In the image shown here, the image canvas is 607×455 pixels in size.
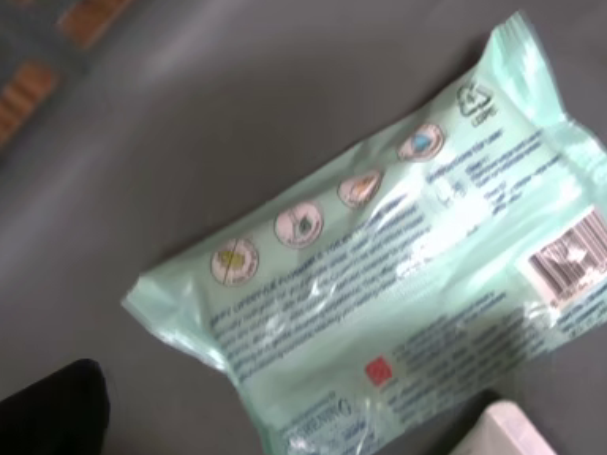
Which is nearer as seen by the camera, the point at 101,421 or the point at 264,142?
the point at 101,421

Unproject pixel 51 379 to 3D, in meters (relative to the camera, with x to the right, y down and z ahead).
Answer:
(-0.039, 0.024, 0.085)

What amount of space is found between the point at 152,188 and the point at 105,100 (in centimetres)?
3.0

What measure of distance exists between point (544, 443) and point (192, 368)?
101 millimetres

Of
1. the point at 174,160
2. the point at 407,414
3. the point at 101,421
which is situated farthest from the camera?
the point at 174,160

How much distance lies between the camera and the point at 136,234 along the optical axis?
160 mm

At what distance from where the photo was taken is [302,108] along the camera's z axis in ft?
0.506

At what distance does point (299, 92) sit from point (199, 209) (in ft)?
0.151

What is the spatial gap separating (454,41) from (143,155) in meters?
0.100

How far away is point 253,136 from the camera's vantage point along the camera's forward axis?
0.511 ft

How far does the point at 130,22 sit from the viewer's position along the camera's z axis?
0.151m

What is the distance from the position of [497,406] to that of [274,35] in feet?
0.409

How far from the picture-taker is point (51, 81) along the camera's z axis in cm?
14.7

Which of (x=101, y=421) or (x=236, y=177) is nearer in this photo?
(x=101, y=421)

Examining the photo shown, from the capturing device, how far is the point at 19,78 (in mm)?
139

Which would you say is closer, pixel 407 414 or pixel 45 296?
pixel 407 414

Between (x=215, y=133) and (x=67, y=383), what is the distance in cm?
8.9

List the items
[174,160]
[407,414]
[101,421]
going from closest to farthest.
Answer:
[101,421] < [407,414] < [174,160]

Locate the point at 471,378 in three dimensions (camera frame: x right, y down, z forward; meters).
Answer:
(0.046, 0.041, 0.137)

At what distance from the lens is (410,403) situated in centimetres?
13.6

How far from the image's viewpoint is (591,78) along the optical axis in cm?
14.3

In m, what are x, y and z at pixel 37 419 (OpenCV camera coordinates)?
(-0.038, 0.028, 0.079)

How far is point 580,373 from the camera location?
0.140m
